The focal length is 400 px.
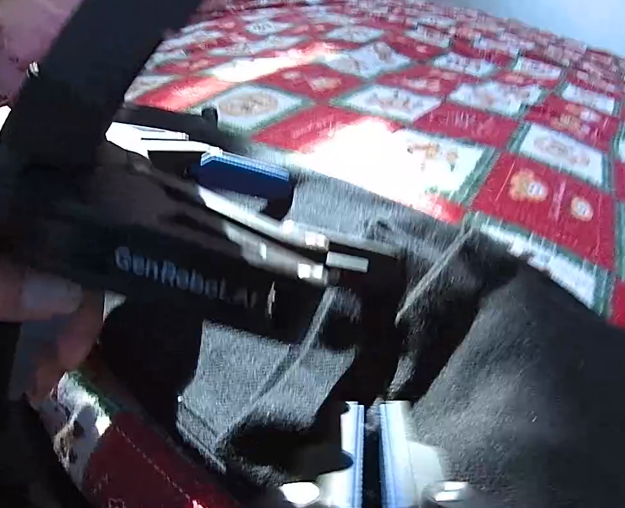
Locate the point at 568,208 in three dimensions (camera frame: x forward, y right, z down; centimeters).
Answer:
(22.4, 16.6, -3.5)

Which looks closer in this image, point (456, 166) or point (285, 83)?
point (456, 166)

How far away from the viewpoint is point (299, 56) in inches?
18.75

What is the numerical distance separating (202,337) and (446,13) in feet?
3.737

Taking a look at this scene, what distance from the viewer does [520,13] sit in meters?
1.724

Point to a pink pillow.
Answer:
(30,25)

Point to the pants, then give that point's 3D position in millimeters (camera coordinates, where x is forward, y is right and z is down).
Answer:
[589, 392], at (108, 95, 46)

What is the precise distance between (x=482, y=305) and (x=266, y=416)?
0.304 feet

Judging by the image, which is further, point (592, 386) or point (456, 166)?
point (456, 166)

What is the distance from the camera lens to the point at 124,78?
0.085 m

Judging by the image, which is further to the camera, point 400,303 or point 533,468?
point 400,303

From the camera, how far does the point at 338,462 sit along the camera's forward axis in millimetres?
86

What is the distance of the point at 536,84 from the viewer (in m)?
0.455

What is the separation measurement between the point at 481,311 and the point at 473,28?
0.881 metres

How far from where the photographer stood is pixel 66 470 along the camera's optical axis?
15.3 cm

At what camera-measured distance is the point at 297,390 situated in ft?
0.474

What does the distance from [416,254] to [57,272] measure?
5.49 inches

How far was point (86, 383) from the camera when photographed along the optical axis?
0.176m

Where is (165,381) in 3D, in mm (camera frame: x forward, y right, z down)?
(159, -65, 53)
